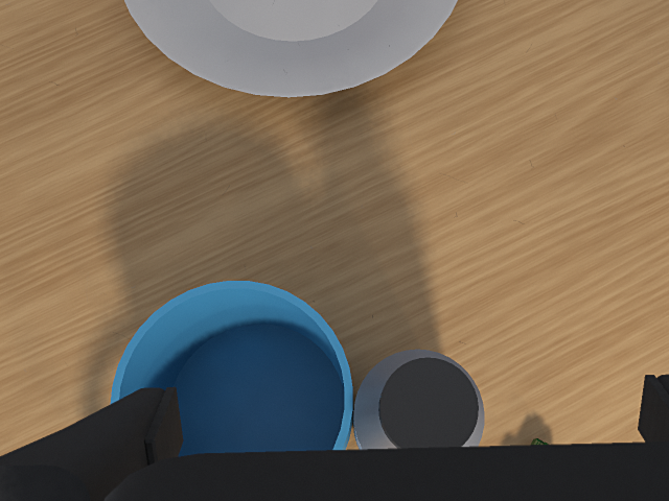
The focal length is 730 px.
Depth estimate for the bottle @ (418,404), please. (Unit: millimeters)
223 mm
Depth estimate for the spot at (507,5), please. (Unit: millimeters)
394 mm
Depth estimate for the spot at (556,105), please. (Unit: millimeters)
377 mm
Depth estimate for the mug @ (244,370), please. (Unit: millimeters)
338 mm
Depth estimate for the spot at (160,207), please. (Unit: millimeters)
366 mm
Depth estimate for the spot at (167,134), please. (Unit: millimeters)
377 mm
